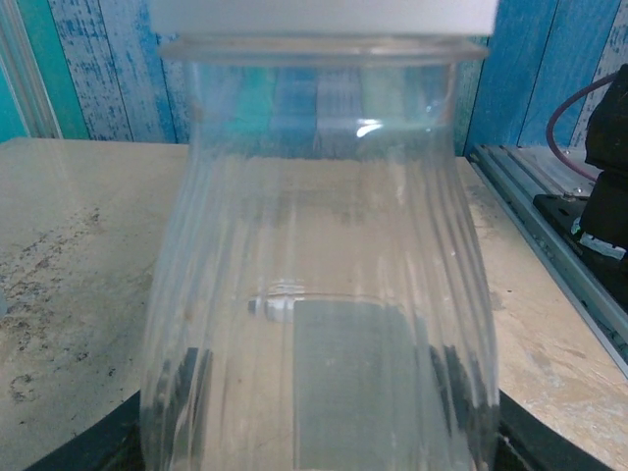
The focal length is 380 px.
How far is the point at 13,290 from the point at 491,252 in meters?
0.394

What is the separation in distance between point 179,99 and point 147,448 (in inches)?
25.37

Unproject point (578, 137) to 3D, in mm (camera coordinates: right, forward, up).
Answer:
(412, 595, 154)

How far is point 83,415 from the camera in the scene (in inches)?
7.94

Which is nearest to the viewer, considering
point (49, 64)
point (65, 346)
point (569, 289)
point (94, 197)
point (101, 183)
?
point (65, 346)

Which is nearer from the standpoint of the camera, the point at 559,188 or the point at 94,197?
the point at 94,197

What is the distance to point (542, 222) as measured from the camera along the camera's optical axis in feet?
1.299

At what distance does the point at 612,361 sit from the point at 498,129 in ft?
1.482

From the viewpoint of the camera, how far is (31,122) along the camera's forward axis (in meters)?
0.636

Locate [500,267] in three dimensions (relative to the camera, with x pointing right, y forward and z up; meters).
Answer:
(0.158, 0.326, -0.027)

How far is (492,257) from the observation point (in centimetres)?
33.8

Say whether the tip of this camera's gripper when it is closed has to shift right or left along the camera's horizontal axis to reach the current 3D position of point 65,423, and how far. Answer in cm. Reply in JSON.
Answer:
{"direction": "left", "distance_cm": 13.1}

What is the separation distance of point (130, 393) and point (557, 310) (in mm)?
292

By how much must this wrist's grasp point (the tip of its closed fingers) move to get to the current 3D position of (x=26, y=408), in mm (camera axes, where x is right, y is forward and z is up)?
(-157, 109, -60)

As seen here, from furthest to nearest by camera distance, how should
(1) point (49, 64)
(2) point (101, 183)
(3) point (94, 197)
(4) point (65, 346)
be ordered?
(1) point (49, 64) > (2) point (101, 183) > (3) point (94, 197) > (4) point (65, 346)

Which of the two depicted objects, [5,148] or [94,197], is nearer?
[94,197]

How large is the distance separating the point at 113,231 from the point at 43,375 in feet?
0.560

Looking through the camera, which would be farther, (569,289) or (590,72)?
(590,72)

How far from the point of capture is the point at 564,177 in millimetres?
505

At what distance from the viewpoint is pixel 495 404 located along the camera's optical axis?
0.214 ft

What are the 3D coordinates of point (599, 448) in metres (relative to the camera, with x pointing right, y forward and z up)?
(0.142, 0.190, -0.107)

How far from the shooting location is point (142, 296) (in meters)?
0.285

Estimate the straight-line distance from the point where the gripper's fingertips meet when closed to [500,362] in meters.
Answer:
0.188

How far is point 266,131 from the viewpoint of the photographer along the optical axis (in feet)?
0.981

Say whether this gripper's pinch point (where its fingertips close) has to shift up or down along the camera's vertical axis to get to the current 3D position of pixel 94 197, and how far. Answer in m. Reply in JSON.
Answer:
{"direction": "up", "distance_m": 0.076}

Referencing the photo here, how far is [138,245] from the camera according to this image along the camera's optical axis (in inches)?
13.57

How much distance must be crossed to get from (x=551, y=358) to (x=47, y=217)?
0.458 metres
